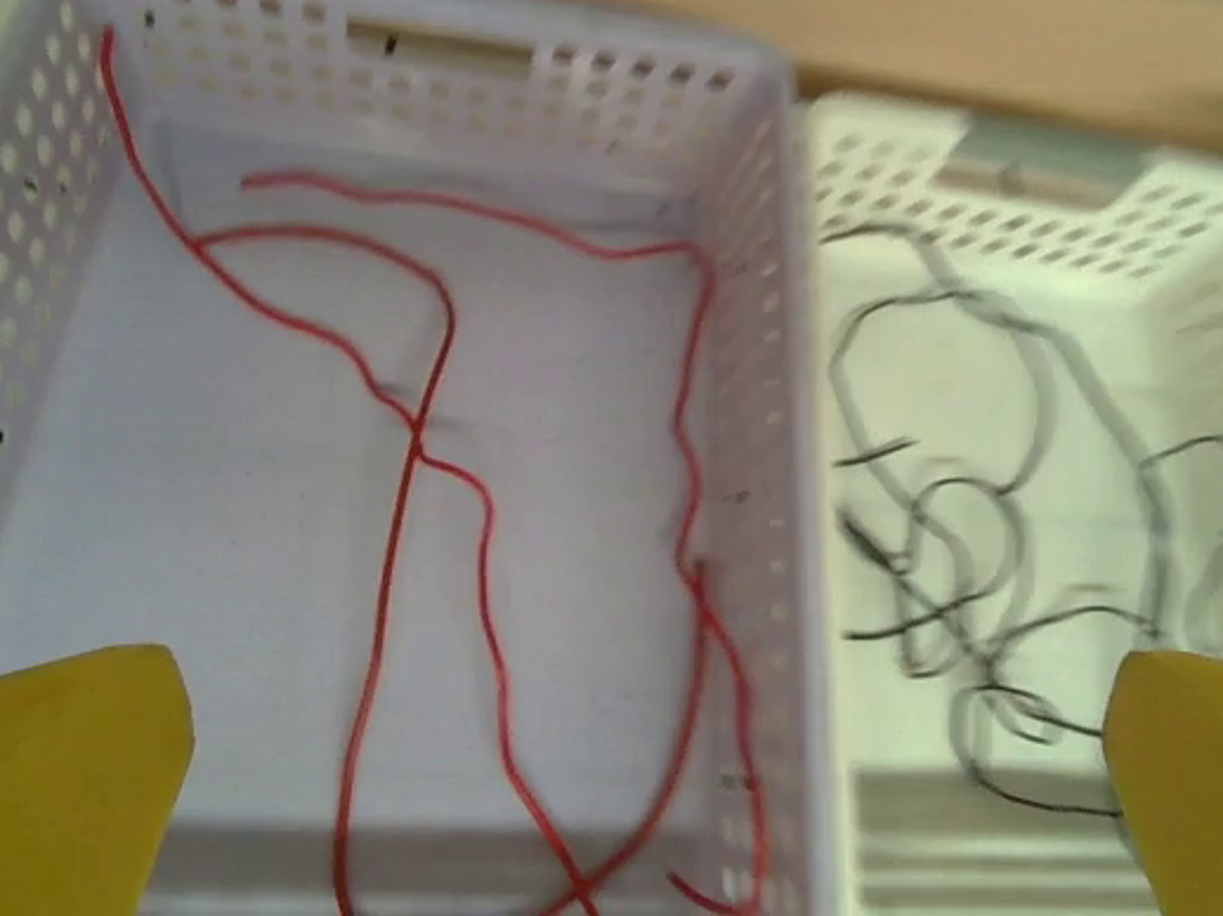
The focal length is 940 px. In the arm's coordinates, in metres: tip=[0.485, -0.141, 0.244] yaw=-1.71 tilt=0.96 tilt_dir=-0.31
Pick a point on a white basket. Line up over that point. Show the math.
White basket: pixel (126, 461)
Going straight down, the gripper lands at: (471, 790)
Error right in the image ≈ -0.124 m
Error up in the image ≈ 0.099 m
Image right, in the arm's axes = (cos(yaw), sin(yaw)) = (cos(-1.71), sin(-1.71)) = (-0.139, -0.990)
Image up, in the arm's axes = (-sin(yaw), cos(yaw)) = (0.990, -0.139)
Move = error right × image right + error up × image up = -0.124 × (-0.139, -0.990) + 0.099 × (0.990, -0.139) = (0.115, 0.109) m
Target = tip + move = (0.485, -0.141) + (0.115, 0.109) = (0.600, -0.032) m
Distance to move = √(0.115² + 0.109²) = 0.158 m
Lined up before the move (within 0.02 m)? 0.158 ≥ 0.02, so no
